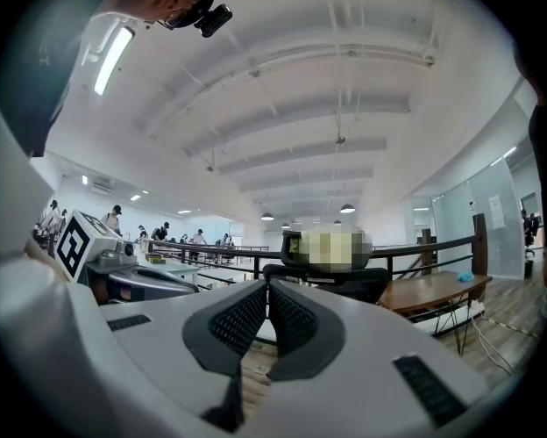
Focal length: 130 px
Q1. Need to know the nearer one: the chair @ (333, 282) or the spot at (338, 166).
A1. The chair @ (333, 282)

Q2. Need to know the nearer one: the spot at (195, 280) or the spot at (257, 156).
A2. The spot at (195, 280)

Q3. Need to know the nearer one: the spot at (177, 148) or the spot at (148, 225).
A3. The spot at (177, 148)

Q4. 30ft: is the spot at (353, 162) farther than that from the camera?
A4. No

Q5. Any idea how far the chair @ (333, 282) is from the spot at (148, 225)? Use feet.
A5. 25.8ft

